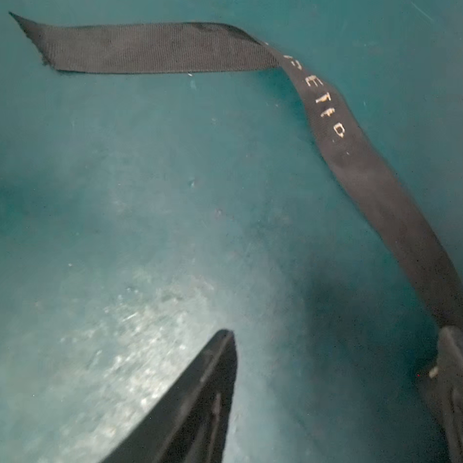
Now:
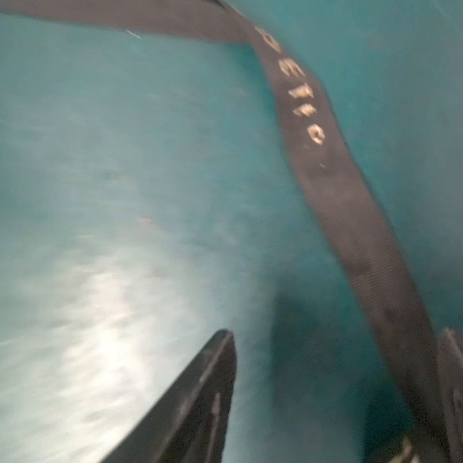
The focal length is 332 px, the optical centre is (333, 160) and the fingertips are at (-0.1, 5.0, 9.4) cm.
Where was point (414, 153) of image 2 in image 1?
[420, 133]
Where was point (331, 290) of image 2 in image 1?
[369, 249]
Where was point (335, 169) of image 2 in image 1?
[358, 154]
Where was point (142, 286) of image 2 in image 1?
[221, 264]
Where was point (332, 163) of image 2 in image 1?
[355, 150]
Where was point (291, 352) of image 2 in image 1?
[344, 303]
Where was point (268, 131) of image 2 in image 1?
[301, 133]
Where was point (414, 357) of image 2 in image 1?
[443, 292]
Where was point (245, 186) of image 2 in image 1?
[290, 177]
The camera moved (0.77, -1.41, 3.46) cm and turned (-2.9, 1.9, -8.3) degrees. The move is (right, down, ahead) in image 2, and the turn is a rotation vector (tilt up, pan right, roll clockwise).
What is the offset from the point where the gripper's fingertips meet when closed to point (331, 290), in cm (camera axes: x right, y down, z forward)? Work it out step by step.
In image 1: (369, 249)
Lens distortion: small
Without the rotation = (369, 249) rotated by (2.9, -1.9, 8.3) degrees = (346, 234)
Disparity in y = 234 - 290 = -56 px
Pixels from centre = 234 - 160 = 74 px
Depth = (focal length × move down - pixels from centre × move ahead) / disparity = (332 × (-1.41) - 74 × 3.46) / (-56) = (-468.12 - 256.04) / (-56) = -724.16 / (-56) = 12.9 cm
Right of the camera ≈ -0.1 cm
Down from the camera ≈ 4.8 cm
From the fingertips = (right, down, depth) - fingertips = (-0.1, 4.8, 12.9) - (-0.1, 5.0, 9.4) = (0.0, -0.2, 3.5) cm
Is that point where the fingertips would close? no
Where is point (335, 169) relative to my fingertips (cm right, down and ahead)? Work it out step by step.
In image 1: (358, 154)
Lens distortion: small
Without the rotation = (358, 154) rotated by (2.9, -1.9, 8.3) degrees = (349, 140)
Disparity in y = 140 - 169 = -29 px
Pixels from centre = 140 - 160 = -20 px
Depth = (focal length × move down - pixels from centre × move ahead) / disparity = (332 × (-1.41) - (-20) × 3.46) / (-29) = (-468.12 - (-69.2)) / (-29) = -398.92 / (-29) = 13.8 cm
Right of the camera = (x - centre x) × depth / focal length = (335 - 333) × 13.8 / 332 = 0.1 cm
Down from the camera = (y - centre y) × depth / focal length = (169 - 160) × 13.8 / 332 = 0.4 cm
From the fingertips = (right, down, depth) - fingertips = (0.1, 0.4, 13.8) - (-0.1, 5.0, 9.4) = (0.2, -4.6, 4.4) cm
Is that point where the fingertips would close? no
